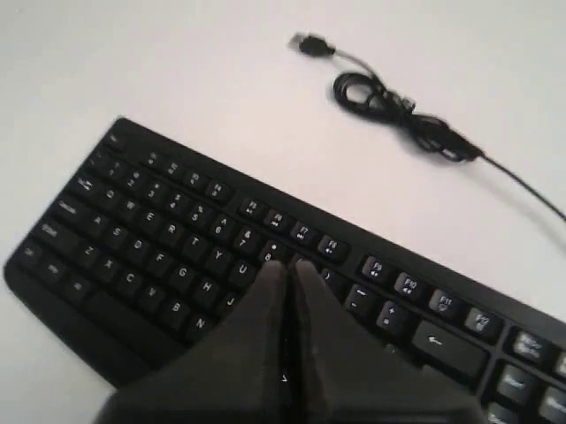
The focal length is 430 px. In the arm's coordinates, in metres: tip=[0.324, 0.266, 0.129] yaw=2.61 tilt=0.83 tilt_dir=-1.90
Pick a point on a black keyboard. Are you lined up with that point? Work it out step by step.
Black keyboard: at (157, 236)
Spot straight below the gripper: (333, 364)
Error right in the image ≈ -0.107 m
Error up in the image ≈ 0.076 m
Image right, in the arm's axes = (cos(yaw), sin(yaw)) = (cos(2.61), sin(2.61)) = (-0.862, 0.507)
Image up, in the arm's axes = (-sin(yaw), cos(yaw)) = (-0.507, -0.862)
Move = error right * image right + error up * image up = -0.107 * (-0.862, 0.507) + 0.076 * (-0.507, -0.862) = (0.054, -0.120) m
Goal = tip + move = (0.324, 0.266) + (0.054, -0.120) = (0.378, 0.146) m
Distance to move = sqrt(0.054^2 + (-0.120)^2) = 0.132 m
Lined up (within 0.02 m)? 0.132 >= 0.02, so no
